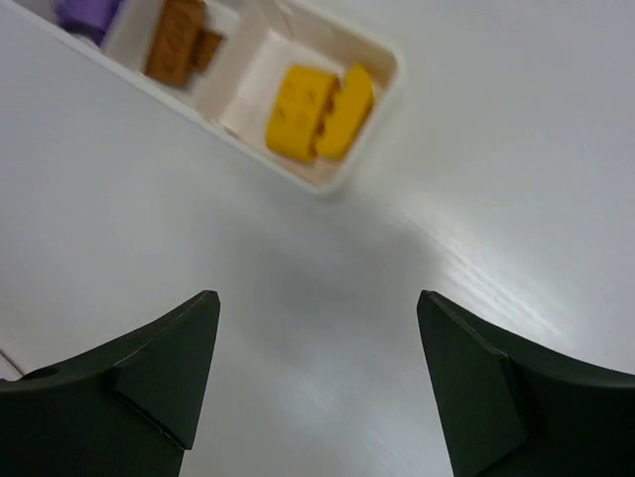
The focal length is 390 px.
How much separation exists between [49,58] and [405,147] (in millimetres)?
320

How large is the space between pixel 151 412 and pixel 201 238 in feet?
0.76

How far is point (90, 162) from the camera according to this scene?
0.33 m

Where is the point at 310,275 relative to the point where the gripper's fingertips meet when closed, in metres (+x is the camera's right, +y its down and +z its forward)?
(-0.008, 0.003, 0.144)

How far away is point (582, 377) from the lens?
0.07 metres

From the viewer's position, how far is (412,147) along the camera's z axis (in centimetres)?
27.9

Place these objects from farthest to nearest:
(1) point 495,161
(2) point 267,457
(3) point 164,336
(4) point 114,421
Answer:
(2) point 267,457, (1) point 495,161, (3) point 164,336, (4) point 114,421

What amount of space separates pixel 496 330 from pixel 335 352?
19.9 centimetres

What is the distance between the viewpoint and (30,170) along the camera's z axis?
0.34m

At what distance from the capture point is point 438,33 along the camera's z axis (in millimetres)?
277

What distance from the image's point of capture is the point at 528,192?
264 mm

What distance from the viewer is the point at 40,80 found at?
13.45 inches

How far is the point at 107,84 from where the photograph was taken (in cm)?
32.8

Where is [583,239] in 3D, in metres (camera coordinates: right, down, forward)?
(0.173, -0.002, 0.257)

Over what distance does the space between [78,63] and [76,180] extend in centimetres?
10.1

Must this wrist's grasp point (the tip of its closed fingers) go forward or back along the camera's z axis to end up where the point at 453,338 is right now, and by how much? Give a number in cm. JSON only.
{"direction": "back", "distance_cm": 3.9}

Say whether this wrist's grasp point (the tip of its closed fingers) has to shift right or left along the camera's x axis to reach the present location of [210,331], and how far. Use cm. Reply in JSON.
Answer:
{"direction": "left", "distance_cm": 3.8}

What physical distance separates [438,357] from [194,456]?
0.884 ft

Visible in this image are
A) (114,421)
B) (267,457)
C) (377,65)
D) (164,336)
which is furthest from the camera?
(267,457)

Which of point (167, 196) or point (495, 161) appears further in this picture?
point (167, 196)

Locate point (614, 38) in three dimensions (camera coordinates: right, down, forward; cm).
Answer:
(19.1, -13.5, 25.5)

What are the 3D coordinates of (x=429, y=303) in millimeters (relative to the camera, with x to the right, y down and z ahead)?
(36, 21, 134)

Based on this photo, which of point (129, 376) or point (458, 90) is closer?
point (129, 376)

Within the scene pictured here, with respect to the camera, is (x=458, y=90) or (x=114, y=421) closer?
(x=114, y=421)

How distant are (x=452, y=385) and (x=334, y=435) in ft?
0.68

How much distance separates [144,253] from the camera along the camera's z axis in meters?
0.32

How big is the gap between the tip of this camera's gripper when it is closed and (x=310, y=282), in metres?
0.14
